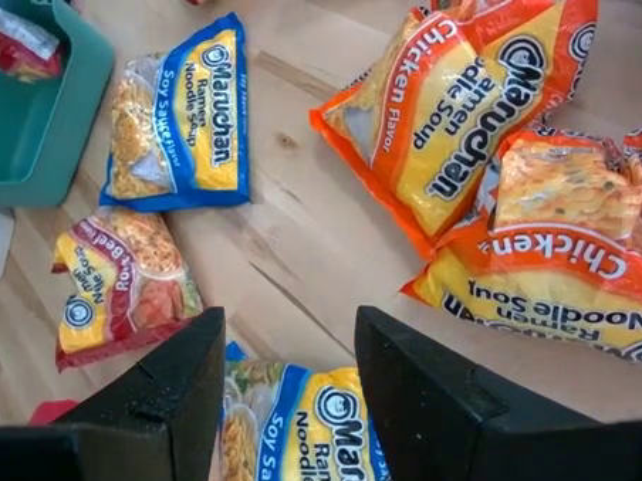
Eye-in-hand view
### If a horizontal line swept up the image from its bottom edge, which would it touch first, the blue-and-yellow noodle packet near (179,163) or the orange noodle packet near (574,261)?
The orange noodle packet

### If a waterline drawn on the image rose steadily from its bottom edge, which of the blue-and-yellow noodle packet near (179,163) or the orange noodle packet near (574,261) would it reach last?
The blue-and-yellow noodle packet

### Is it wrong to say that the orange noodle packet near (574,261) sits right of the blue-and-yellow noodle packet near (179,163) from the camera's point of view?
No

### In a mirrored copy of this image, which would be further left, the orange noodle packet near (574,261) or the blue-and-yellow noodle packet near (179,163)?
The orange noodle packet

